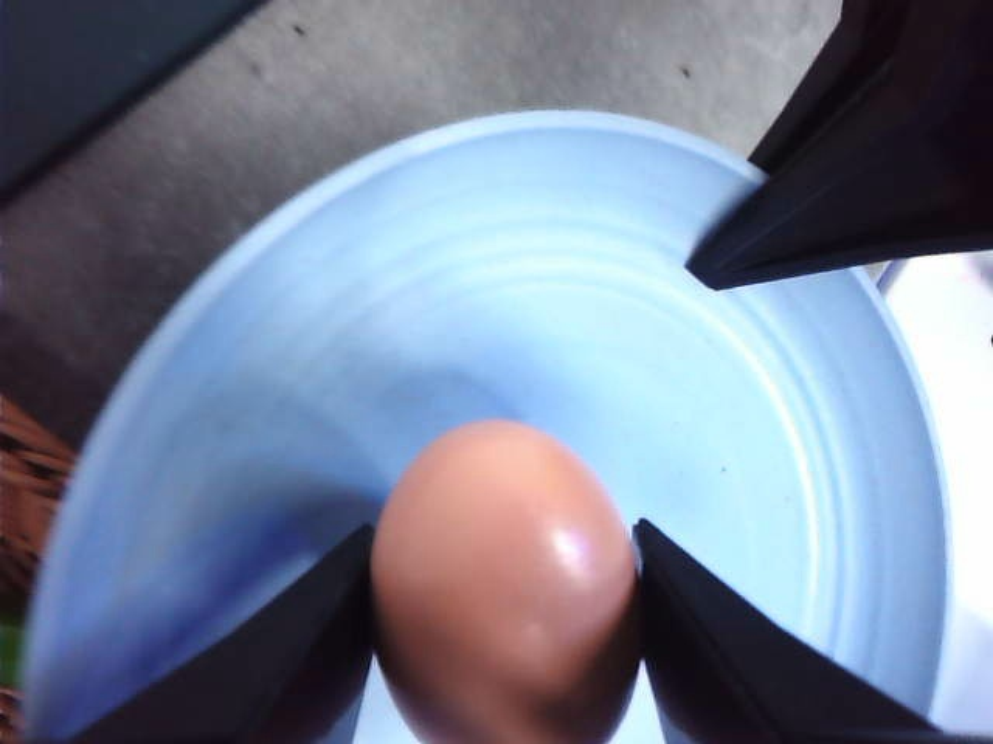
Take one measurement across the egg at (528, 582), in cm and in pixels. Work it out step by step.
Actual span ~ 4.0 cm
Edges: (371, 582), (635, 582)
Span in pixels = 635 - 371 = 264 px
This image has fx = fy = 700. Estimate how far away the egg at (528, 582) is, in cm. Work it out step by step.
Depth = focal length * actual span / span in pixels = 700 * 4.0 / 264 = 10.6 cm
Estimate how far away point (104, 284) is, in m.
0.252
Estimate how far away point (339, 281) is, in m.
0.125
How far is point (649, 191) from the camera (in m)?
0.138
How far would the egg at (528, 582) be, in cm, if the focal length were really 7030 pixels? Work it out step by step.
Depth = focal length * actual span / span in pixels = 7030 * 4.0 / 264 = 106.5 cm
